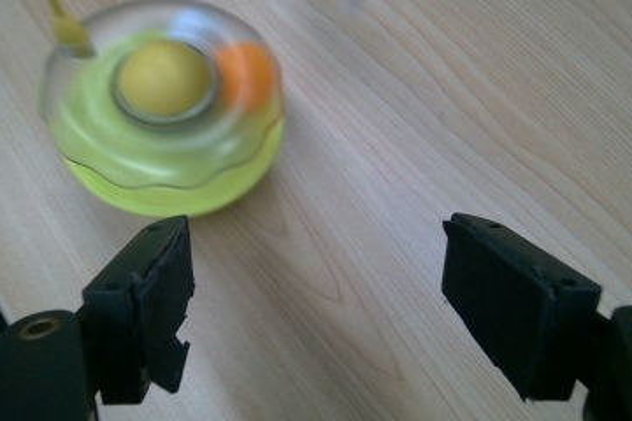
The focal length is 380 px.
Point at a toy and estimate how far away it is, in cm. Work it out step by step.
Position in the image: (164, 132)
Edges: (41, 108), (281, 108)
Apparent size = 281 - 41 = 240 px
Physical size ≈ 8.6 cm
Depth = focal length * physical size / apparent size = 380 * 8.6 / 240 = 13.6 cm
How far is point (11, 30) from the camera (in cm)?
20.6
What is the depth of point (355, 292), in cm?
17.0
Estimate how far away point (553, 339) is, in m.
0.06
